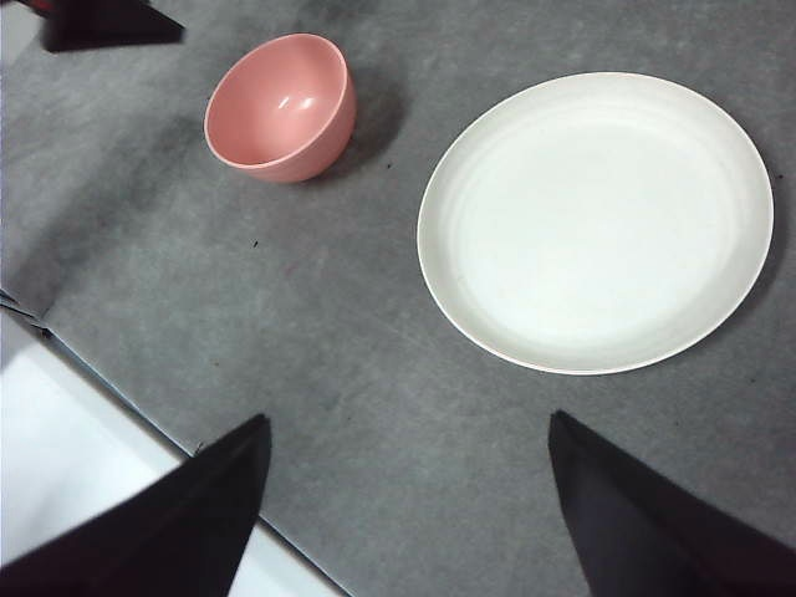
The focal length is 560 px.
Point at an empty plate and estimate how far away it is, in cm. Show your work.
Location: (597, 220)
Opposite edges: (417, 223), (772, 223)
Size in the image = 772 - 417 = 355 px
Actual size ≈ 20.3 cm
Depth = focal length × actual size / size in the image = 560 × 20.3 / 355 = 32.0 cm
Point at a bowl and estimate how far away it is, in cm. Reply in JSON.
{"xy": [280, 108], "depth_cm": 47.2}
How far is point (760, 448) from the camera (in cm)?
28.2
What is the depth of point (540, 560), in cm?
29.6
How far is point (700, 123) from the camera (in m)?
0.339
